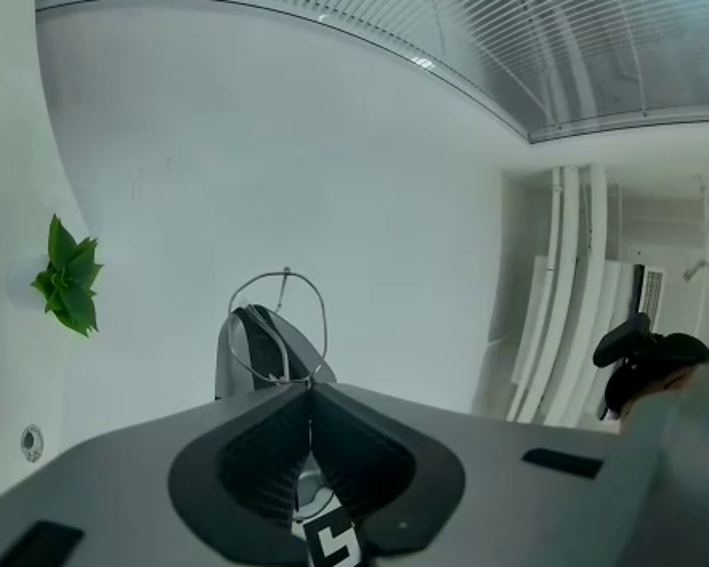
How far from the point at column 239, row 50 is the point at column 435, row 197?
(1) 144.2 centimetres
(2) 265.6 centimetres
(3) 489.4 centimetres
(4) 78.3 centimetres
Answer: 4
Please give distance of the point at column 475, row 380 from the point at column 196, row 74.
(1) 246.7 centimetres
(2) 347.2 centimetres
(3) 488.6 centimetres
(4) 175.3 centimetres
Answer: 4
What depth does the camera see the point at column 268, row 79 at?
(1) 44.7 centimetres
(2) 20.5 centimetres
Answer: 1
